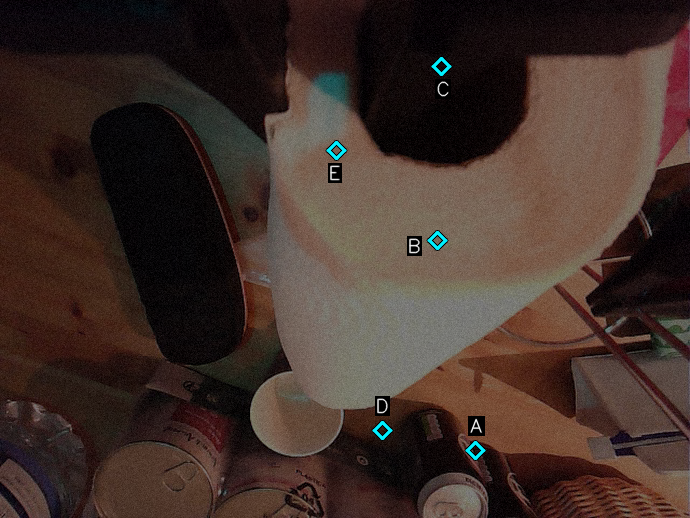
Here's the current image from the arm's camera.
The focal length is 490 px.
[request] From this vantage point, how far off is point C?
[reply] 80 mm
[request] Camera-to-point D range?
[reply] 520 mm
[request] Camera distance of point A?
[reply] 511 mm
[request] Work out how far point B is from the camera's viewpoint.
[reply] 92 mm
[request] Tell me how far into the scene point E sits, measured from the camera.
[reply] 99 mm
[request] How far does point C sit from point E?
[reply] 27 mm
